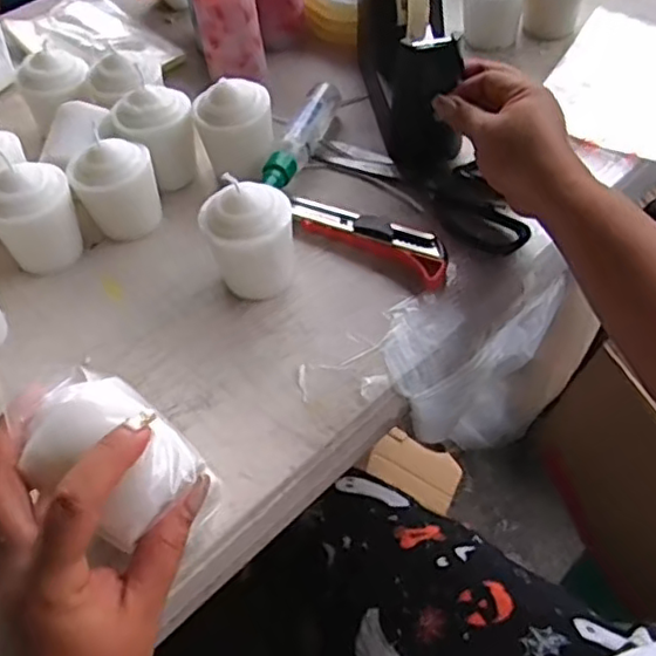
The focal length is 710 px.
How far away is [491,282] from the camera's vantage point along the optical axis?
479 millimetres

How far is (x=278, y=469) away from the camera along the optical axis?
0.406 meters

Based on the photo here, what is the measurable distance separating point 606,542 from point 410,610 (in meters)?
0.192

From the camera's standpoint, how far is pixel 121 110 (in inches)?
20.11

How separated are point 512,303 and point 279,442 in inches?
7.68

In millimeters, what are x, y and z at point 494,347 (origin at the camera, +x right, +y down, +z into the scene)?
(120, 14, 507)

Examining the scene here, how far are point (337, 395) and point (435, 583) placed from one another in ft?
0.524

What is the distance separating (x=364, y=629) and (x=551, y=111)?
365mm

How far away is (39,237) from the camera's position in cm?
48.1

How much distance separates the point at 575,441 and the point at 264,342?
28.1 centimetres

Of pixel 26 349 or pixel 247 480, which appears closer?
pixel 247 480

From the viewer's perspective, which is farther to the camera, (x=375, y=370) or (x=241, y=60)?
(x=241, y=60)

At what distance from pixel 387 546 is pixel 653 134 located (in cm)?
37.5

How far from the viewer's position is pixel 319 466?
41.7cm

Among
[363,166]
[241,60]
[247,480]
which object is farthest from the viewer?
[241,60]

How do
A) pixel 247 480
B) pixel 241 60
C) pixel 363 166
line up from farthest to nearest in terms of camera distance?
1. pixel 241 60
2. pixel 363 166
3. pixel 247 480

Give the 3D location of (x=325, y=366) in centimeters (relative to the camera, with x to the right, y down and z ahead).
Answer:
(-0.2, 2.3, 44.2)

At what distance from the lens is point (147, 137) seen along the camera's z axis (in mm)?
513

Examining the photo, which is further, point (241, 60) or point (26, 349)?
point (241, 60)

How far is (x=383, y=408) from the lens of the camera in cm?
44.0

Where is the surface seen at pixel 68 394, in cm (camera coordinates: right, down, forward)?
(-11.1, 2.8, 30.8)

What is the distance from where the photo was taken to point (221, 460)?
41.1 cm

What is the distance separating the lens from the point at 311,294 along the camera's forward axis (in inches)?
18.93
